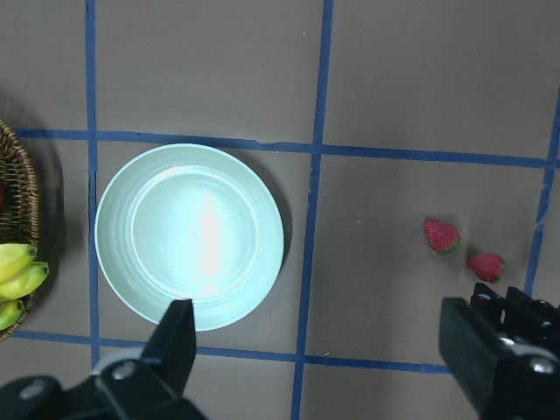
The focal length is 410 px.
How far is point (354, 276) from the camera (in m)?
0.45
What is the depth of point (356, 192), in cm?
42.9
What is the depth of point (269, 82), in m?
0.41
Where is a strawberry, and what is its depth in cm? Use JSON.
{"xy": [442, 235], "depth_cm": 40.7}
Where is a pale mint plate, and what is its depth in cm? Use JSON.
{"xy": [189, 223], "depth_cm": 43.7}
